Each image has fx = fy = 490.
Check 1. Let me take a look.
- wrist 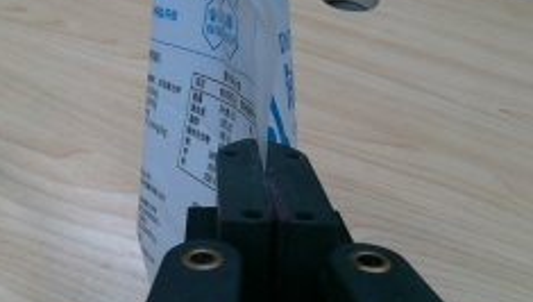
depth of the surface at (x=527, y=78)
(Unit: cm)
35.2 centimetres.

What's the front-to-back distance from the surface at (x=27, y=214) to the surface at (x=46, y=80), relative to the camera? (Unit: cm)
7.2 centimetres.

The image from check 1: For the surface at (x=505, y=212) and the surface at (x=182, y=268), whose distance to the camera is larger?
The surface at (x=505, y=212).

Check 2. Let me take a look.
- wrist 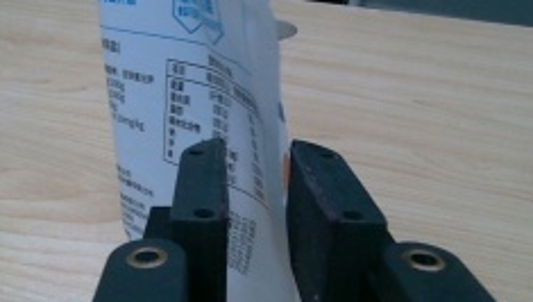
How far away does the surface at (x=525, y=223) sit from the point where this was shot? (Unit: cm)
24.7 centimetres.

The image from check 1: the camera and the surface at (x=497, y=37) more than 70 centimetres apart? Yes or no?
No.

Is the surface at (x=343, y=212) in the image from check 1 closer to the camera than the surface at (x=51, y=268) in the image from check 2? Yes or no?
No.

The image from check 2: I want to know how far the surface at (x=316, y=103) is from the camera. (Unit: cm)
33.2 centimetres.

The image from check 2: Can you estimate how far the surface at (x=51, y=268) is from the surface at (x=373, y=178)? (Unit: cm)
16.7 centimetres.

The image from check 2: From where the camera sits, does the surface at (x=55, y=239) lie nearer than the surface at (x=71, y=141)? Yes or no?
Yes.

